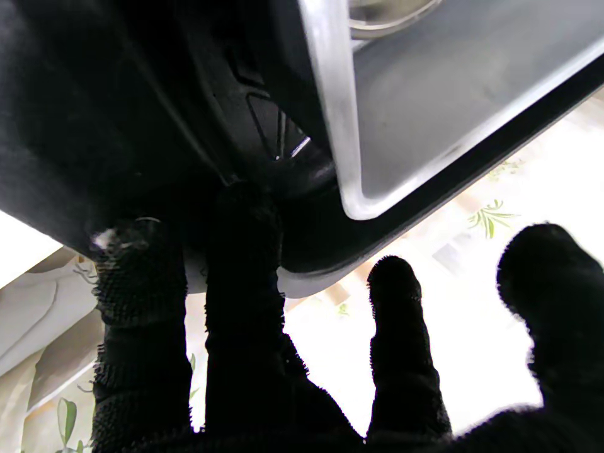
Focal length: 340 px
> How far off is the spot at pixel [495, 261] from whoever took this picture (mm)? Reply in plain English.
The camera sees the spot at pixel [495, 261] at a depth of 504 millimetres.
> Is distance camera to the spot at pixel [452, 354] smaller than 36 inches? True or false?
true
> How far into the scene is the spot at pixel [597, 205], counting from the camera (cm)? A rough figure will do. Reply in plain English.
The spot at pixel [597, 205] appears at a camera distance of 52 centimetres.
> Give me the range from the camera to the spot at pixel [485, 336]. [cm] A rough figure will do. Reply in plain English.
The spot at pixel [485, 336] has a depth from the camera of 45 centimetres.
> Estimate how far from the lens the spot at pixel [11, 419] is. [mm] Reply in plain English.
The z-distance from the camera to the spot at pixel [11, 419] is 551 millimetres.
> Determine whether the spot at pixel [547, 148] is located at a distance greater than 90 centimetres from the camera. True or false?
false
